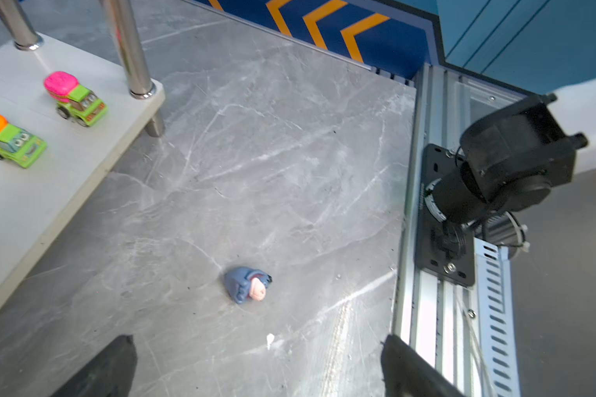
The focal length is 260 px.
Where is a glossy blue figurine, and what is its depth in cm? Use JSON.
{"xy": [245, 282], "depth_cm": 26.4}
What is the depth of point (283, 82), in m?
0.452
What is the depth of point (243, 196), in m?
0.342
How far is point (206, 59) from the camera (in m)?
0.453
